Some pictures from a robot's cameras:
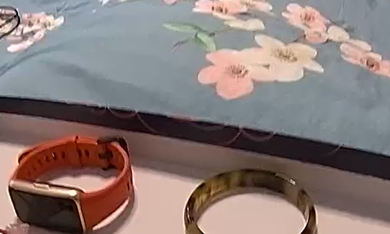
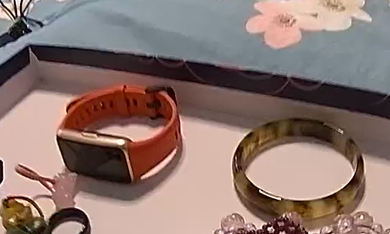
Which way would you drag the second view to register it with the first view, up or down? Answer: Down.
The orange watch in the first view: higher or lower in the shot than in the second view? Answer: Lower.
